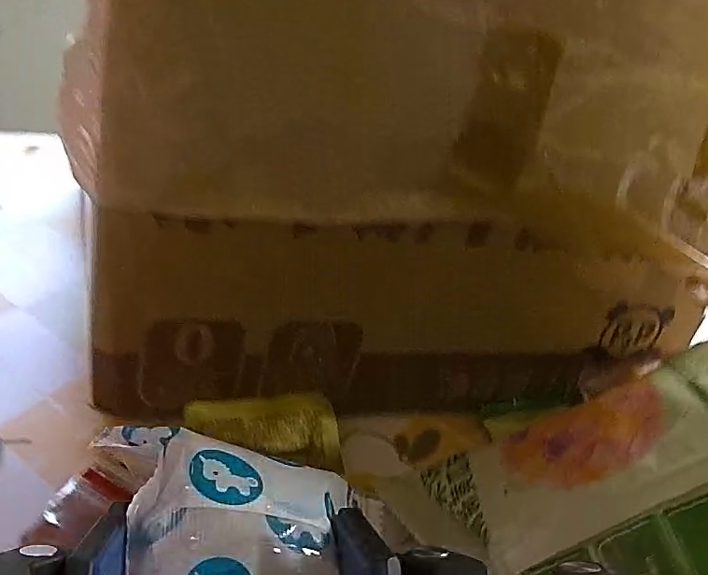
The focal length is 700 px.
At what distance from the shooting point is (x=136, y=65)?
0.570ft

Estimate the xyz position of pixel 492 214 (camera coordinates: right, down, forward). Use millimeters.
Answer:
(48, -26, 238)

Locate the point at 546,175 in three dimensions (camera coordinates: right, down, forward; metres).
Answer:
(0.067, -0.039, 0.233)

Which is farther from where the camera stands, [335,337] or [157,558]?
[335,337]

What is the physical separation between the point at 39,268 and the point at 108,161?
0.507ft

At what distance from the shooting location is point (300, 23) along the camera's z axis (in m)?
0.18

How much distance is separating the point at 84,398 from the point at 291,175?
0.416 feet

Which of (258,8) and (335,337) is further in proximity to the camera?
(335,337)

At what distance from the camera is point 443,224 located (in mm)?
235

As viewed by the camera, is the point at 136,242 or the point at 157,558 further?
the point at 136,242

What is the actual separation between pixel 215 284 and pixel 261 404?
60 millimetres

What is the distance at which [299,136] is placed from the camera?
0.20m

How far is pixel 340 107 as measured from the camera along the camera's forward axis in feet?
0.65

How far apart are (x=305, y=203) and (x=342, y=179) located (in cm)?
1.4

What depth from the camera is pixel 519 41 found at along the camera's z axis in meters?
0.20

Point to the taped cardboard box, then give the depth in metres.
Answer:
(421,117), 0.206 metres

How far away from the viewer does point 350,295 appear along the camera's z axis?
0.24 m

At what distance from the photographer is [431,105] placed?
205 mm
